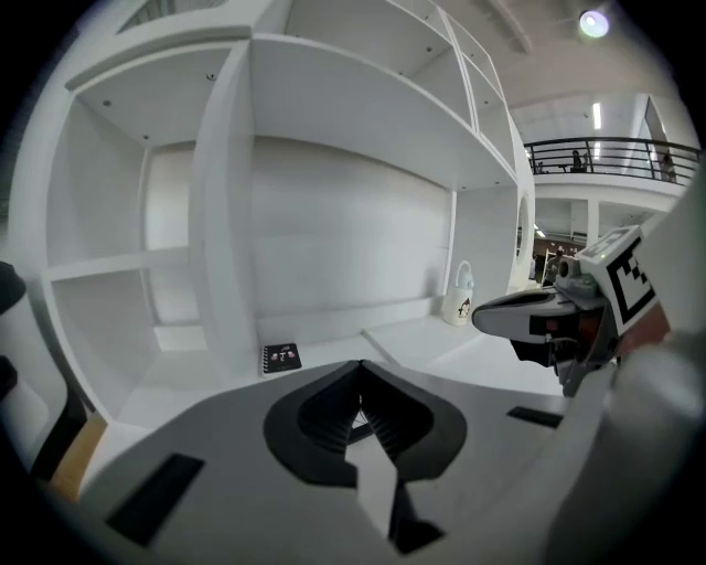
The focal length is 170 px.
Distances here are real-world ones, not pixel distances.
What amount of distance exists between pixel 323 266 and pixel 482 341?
0.54 meters

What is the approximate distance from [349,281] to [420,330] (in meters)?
0.27

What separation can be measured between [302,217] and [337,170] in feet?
0.50

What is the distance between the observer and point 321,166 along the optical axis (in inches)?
14.07

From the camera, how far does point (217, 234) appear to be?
14.5 cm

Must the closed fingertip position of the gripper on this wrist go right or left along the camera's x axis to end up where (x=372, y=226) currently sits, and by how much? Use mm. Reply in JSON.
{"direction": "right", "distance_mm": 38}

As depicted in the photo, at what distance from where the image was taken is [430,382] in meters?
0.07

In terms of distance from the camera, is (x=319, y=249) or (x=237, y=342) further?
(x=319, y=249)

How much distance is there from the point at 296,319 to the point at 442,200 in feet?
2.14

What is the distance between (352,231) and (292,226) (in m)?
0.15

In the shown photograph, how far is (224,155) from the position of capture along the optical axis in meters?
0.12

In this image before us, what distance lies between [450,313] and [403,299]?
0.17m

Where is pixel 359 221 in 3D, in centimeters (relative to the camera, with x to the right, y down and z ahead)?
(0.8, -16.7, 43.7)

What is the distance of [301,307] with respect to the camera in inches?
16.47

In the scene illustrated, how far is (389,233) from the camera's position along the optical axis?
1.602 feet

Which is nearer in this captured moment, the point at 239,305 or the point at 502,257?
the point at 239,305

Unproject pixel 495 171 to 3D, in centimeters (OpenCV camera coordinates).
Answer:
(38.5, -30.6, 32.5)

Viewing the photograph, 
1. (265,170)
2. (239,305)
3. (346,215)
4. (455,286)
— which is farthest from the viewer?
(455,286)

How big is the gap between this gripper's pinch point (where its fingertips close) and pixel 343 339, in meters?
0.36

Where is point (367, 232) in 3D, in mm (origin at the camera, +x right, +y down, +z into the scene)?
(34, -142, 456)

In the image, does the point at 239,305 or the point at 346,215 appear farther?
the point at 346,215

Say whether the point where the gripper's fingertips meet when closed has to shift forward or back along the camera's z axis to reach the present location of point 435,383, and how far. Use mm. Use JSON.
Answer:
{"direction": "back", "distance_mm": 43}

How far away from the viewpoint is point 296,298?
0.41 m

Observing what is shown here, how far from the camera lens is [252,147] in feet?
0.83

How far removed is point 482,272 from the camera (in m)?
0.51

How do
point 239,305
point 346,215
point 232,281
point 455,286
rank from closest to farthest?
point 232,281, point 239,305, point 346,215, point 455,286

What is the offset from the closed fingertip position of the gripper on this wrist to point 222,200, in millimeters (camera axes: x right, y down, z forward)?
(-157, -145, 35)
